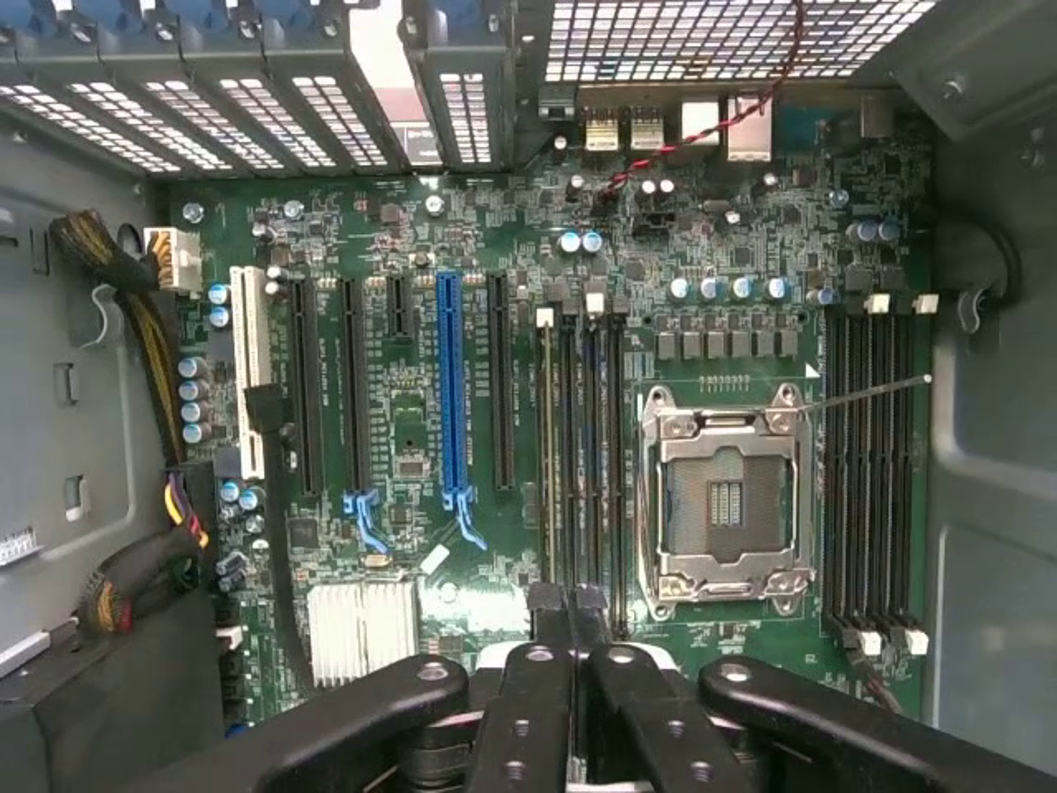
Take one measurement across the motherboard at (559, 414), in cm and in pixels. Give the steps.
Real size ≈ 31.9 cm
Edge pixels: (185, 419), (926, 410)
Size in the image = √((926 - 185)² + (419 - 410)²) = 741 px
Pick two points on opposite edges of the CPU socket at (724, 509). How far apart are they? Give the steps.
Real size ≈ 8.4 cm
Edge pixels: (723, 409), (725, 601)
Size in the image = √((725 - 723)² + (601 - 409)²) = 192 px
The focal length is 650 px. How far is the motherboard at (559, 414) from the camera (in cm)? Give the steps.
Depth = focal length · real size / size in the image = 650 · 31.9 / 741 = 28.0 cm
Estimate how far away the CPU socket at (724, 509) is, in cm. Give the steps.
Depth = focal length · real size / size in the image = 650 · 8.4 / 192 = 28.4 cm
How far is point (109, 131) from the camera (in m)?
0.210
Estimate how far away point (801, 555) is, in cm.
28.6
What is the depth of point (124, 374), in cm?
24.9
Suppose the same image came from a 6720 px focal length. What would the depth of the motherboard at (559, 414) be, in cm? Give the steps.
Depth = focal length · real size / size in the image = 6720 · 31.9 / 741 = 289.3 cm
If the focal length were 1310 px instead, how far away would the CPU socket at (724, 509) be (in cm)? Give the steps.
Depth = focal length · real size / size in the image = 1310 · 8.4 / 192 = 57.3 cm
